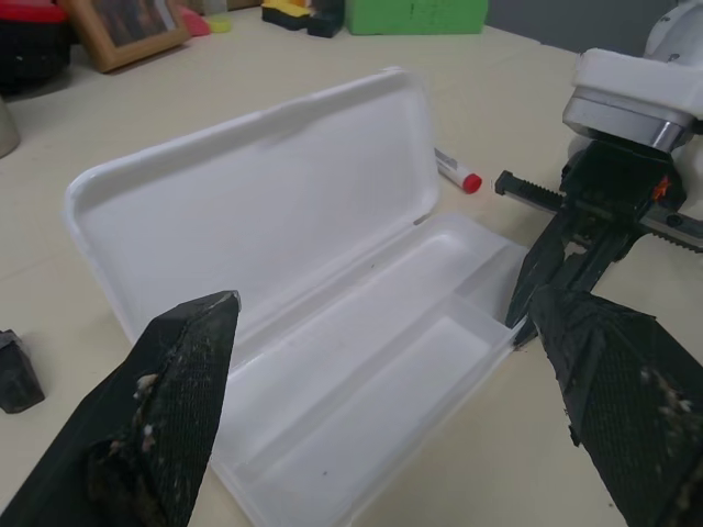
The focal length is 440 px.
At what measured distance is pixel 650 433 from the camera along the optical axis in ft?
0.209

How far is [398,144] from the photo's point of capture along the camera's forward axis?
0.281 m

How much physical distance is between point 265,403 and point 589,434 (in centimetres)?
15.2

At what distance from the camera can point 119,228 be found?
0.179m

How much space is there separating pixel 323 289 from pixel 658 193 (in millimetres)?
171

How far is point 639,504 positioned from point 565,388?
0.080 feet

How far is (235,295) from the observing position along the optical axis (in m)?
0.098

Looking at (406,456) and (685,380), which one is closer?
(685,380)

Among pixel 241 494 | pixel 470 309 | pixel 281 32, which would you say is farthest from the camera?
pixel 281 32

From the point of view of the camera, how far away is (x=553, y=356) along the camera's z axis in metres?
0.093

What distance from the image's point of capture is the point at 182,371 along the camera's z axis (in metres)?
0.069

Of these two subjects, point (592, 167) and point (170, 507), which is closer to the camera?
point (170, 507)

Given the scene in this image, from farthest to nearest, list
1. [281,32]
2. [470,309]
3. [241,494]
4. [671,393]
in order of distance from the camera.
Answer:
[281,32] > [470,309] > [241,494] > [671,393]

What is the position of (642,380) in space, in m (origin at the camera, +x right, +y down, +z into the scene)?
(0.044, 0.018, 0.066)

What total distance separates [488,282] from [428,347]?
61mm

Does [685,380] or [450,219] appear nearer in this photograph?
[685,380]

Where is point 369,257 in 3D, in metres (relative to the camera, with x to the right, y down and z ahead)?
(0.010, -0.005, 0.263)

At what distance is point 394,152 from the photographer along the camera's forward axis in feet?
0.923

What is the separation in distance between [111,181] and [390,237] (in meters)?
0.167

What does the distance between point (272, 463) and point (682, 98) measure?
0.706ft

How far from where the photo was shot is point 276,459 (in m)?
0.183

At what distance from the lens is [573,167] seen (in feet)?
0.725

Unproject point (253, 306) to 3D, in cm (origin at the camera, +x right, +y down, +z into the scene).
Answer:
(-5.3, 2.2, 23.1)
